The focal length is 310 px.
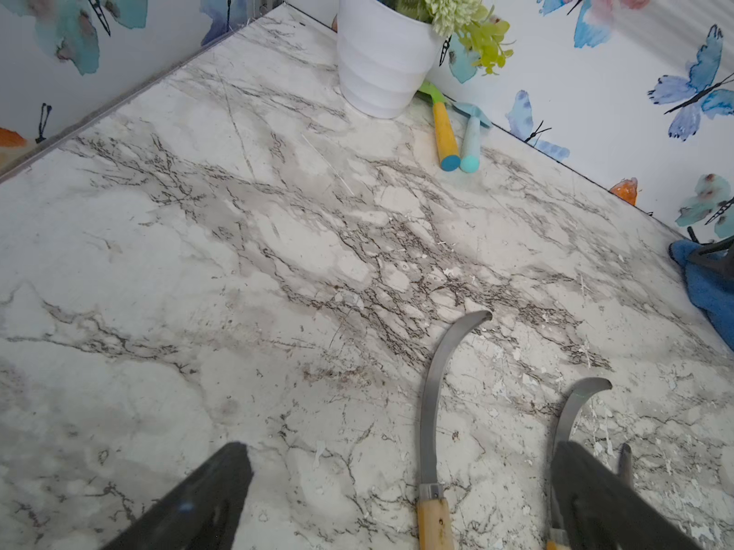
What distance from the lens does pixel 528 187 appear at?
0.42m

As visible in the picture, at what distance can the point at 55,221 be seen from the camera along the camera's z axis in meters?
0.25

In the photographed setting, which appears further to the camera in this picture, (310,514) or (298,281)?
(298,281)

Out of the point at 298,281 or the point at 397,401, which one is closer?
the point at 397,401

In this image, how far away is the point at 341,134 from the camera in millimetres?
373

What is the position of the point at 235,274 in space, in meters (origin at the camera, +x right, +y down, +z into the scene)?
(-0.103, 0.000, 0.259)

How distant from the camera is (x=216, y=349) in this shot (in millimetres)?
228

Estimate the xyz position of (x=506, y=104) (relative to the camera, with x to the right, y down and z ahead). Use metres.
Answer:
(0.234, -0.264, 0.496)

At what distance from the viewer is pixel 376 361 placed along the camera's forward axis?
9.85 inches

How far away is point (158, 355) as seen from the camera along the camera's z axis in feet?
0.72

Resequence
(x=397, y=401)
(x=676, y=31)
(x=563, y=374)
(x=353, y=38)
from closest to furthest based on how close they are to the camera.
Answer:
1. (x=397, y=401)
2. (x=563, y=374)
3. (x=353, y=38)
4. (x=676, y=31)

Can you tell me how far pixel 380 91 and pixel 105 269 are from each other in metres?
0.31

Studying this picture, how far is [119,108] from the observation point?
0.31 m

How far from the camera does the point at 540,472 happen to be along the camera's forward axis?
23.6cm

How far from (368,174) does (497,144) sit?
23.8 cm

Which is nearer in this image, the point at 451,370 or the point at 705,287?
the point at 451,370

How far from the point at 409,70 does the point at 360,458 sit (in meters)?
0.36

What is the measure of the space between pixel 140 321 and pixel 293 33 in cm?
41.2

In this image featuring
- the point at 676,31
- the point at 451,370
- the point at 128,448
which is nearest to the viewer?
the point at 128,448

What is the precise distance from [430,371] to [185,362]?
177 mm

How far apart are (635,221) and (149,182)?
0.64 metres

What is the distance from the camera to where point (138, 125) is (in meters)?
0.31

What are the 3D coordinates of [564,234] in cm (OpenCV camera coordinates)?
(26.9, -5.1, 39.5)
